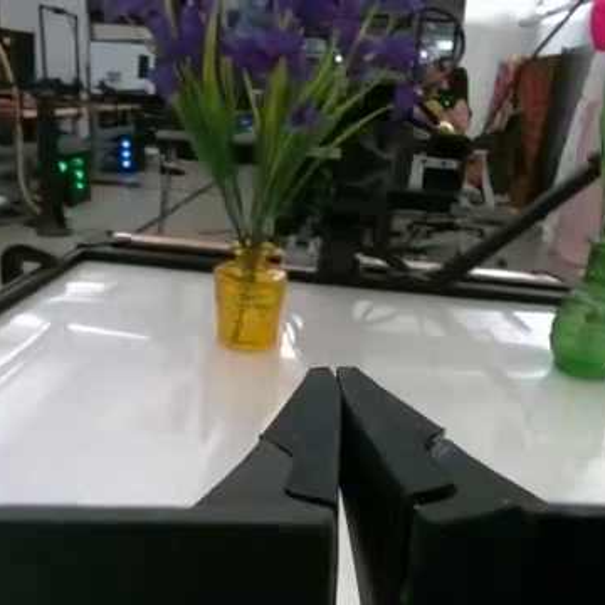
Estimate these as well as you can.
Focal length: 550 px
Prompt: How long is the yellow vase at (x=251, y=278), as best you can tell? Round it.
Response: 4 inches

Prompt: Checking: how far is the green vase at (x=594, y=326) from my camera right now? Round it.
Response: 20 inches

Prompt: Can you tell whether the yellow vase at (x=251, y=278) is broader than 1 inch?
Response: Yes

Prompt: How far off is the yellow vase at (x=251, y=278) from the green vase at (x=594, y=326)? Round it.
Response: 13 inches

